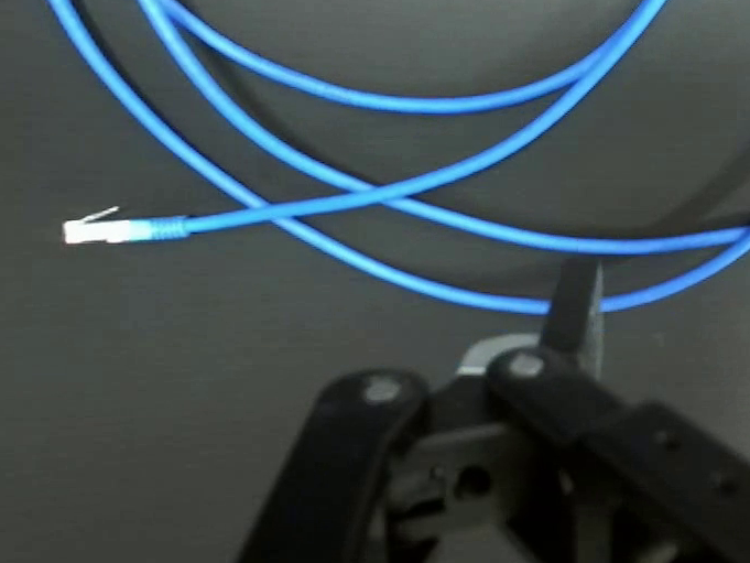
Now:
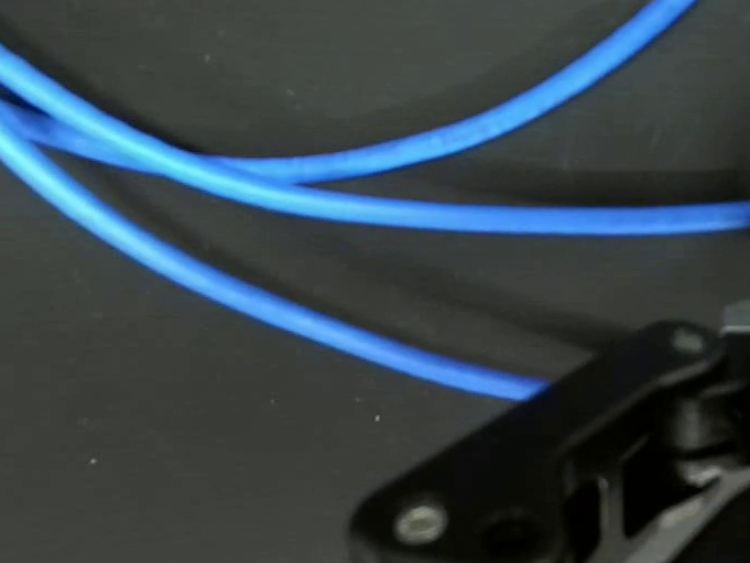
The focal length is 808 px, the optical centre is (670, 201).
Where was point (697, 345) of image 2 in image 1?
on the gripper
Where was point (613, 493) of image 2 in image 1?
on the gripper
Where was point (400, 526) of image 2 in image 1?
on the gripper
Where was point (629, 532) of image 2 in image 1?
on the gripper
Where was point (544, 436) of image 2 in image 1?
on the gripper
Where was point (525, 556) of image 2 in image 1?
on the gripper
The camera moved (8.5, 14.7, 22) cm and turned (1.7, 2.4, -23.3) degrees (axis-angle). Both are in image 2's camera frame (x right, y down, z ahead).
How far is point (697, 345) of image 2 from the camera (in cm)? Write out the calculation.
Same point in image 1: it moves with the camera, so can't triangulate
Depth by eye ~ 11.9 cm
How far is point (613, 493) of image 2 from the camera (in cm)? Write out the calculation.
Same point in image 1: it moves with the camera, so can't triangulate
Depth by eye ~ 10.7 cm
